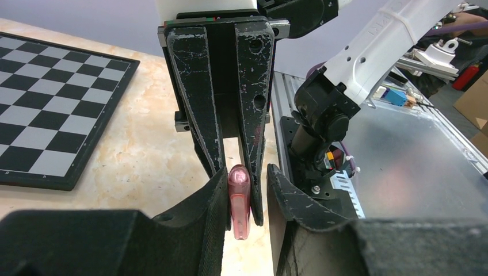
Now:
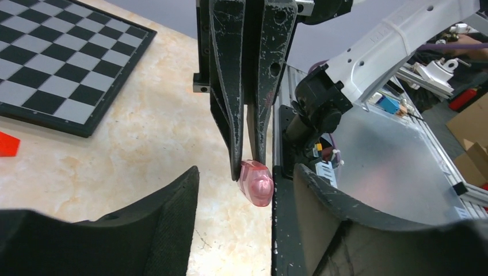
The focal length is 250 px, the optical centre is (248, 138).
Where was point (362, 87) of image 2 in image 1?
[367, 86]
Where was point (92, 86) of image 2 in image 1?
[72, 131]
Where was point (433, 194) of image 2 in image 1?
[464, 187]
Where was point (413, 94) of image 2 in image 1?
[416, 81]
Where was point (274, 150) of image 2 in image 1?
[281, 168]
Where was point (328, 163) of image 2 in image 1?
[343, 172]
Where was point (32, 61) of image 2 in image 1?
[4, 115]
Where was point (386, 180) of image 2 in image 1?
[409, 181]
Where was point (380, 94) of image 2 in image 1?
[383, 88]
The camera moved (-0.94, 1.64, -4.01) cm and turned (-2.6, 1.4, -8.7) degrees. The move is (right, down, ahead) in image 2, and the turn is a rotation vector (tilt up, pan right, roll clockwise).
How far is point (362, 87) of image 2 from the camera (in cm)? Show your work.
Match in image 1: (367, 86)
Lens distortion: small
Corrected for the turn = (367, 86) rotated by (2.6, -1.4, 8.7) degrees = (368, 93)
Disparity in x = 368 - 362 = 6 px, too small to triangulate
Depth by eye ≈ 38.4 cm
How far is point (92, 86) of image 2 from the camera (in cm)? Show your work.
Match in image 1: (72, 131)
Lens distortion: small
Corrected for the turn = (72, 131) rotated by (2.6, -1.4, 8.7) degrees = (66, 92)
Disparity in x = 66 - 92 = -26 px
Pixels from centre = 66 - 248 = -182 px
Depth = (focal length × move right - pixels from centre × move ahead) / disparity = (250 × (-0.94) - (-182) × (-4.01)) / (-26) = (-235 - 729.82) / (-26) = -964.82 / (-26) = 37.1 cm
